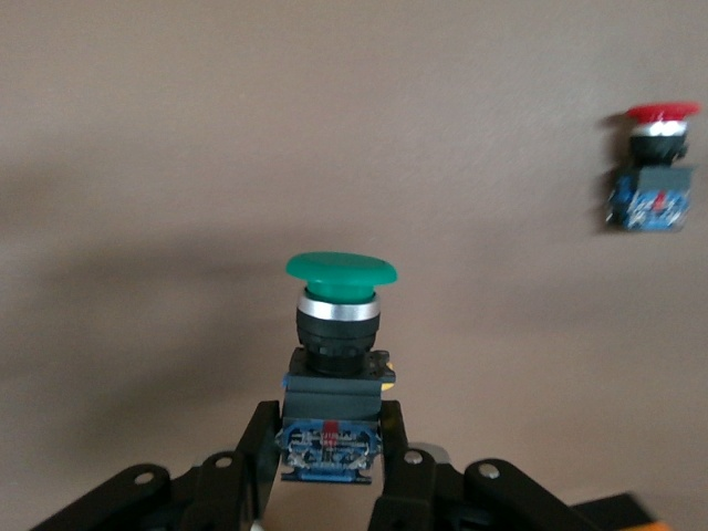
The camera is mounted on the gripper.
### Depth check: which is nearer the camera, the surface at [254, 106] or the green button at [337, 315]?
I'd say the green button at [337, 315].

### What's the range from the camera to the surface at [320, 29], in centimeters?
Its depth is about 27.5 cm.

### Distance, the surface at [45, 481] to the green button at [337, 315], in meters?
Roughly 0.340 m in a straight line.

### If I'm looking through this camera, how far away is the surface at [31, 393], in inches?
Roughly 12.5 in from the viewpoint.

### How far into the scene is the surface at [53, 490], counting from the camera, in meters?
Approximately 0.333 m.

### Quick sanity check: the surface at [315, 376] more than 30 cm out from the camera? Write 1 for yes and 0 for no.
0

